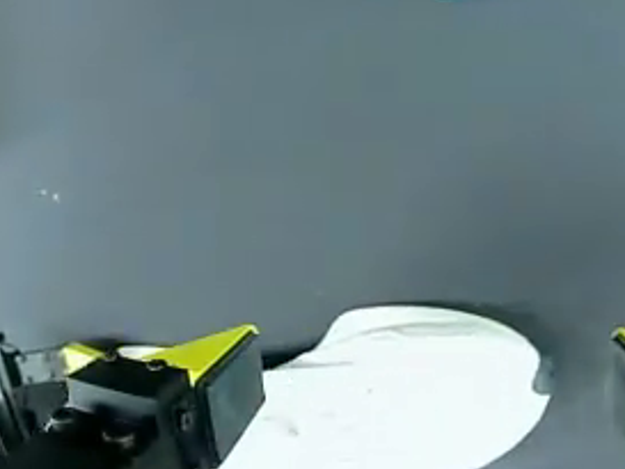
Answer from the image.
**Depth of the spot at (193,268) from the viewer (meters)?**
0.308 m

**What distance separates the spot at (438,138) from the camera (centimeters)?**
26.8 cm

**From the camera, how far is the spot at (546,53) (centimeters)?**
24.9 cm

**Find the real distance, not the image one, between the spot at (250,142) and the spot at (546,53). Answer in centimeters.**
18.8 cm

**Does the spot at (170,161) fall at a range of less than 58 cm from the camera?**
yes

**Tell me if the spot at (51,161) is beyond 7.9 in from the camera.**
yes

